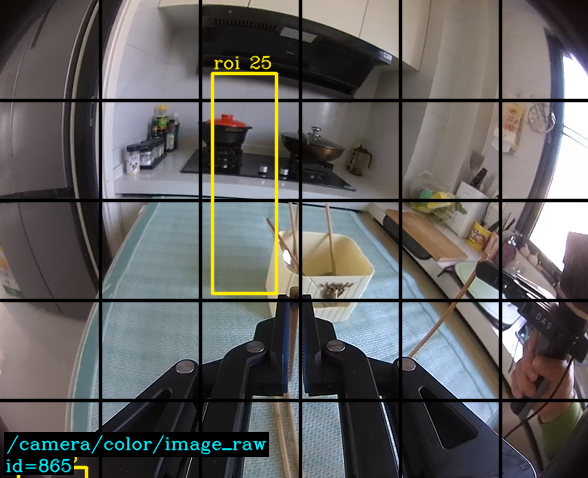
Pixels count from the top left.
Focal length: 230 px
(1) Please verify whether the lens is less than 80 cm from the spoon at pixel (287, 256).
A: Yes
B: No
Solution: A: Yes
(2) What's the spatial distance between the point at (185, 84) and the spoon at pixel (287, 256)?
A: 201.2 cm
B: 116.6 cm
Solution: B: 116.6 cm
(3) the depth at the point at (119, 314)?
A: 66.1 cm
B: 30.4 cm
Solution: B: 30.4 cm
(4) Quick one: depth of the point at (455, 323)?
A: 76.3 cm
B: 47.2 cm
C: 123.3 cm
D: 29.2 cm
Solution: B: 47.2 cm
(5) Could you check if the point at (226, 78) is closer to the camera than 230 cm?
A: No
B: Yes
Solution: B: Yes
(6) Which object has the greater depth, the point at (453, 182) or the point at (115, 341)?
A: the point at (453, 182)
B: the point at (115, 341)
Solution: A: the point at (453, 182)
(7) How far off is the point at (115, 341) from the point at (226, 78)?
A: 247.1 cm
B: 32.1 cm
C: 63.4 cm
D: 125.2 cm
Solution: D: 125.2 cm
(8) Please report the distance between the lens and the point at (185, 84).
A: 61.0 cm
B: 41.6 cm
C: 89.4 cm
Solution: C: 89.4 cm
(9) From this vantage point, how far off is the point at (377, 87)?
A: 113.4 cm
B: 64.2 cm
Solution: A: 113.4 cm
